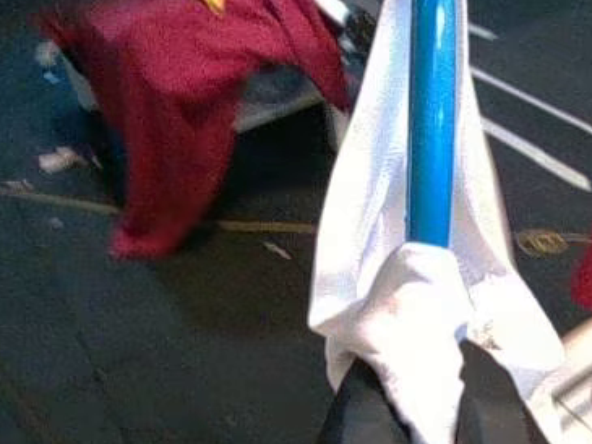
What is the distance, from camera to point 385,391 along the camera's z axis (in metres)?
0.076

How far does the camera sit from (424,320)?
0.263 ft

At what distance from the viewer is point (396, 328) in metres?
0.080

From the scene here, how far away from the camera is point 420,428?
0.236 feet

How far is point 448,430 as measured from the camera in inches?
2.82

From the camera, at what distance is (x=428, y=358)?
0.077 metres

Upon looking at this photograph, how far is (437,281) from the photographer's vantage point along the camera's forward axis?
0.285 feet
